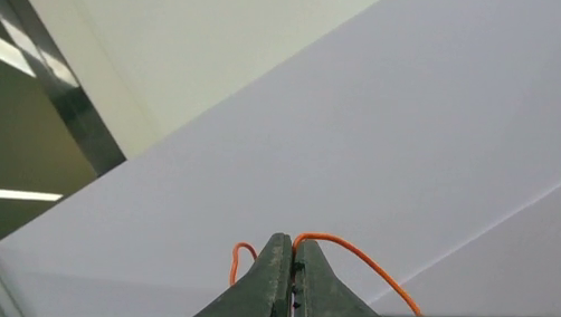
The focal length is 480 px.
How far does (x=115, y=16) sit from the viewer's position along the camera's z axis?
847 mm

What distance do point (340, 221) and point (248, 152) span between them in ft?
0.530

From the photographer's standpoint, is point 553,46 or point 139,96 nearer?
point 553,46

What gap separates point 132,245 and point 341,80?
0.376 m

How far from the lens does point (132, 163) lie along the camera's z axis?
0.696 metres

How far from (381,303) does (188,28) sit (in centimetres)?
54.4

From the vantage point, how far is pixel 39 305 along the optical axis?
0.688 meters

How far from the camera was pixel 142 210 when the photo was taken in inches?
27.17

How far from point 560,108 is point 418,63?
0.207 metres

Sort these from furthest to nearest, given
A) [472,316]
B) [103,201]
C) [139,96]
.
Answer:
[139,96], [103,201], [472,316]

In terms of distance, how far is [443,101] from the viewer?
67.3cm

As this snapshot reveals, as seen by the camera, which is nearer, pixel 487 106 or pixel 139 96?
pixel 487 106

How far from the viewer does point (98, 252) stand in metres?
0.688

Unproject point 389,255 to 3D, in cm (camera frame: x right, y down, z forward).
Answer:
(15.2, 13.5, 66.0)

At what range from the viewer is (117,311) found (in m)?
0.680

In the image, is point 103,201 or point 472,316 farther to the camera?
point 103,201

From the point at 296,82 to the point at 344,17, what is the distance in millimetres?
196

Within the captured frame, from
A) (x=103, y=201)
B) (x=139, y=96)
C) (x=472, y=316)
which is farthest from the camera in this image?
(x=139, y=96)

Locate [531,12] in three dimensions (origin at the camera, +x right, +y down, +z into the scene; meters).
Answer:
(0.351, -0.204, 0.673)

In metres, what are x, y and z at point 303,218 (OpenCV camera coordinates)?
(0.032, 0.084, 0.674)

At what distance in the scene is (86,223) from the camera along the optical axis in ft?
2.274

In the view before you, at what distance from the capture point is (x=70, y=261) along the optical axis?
0.690 m

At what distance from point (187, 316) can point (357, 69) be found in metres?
0.423
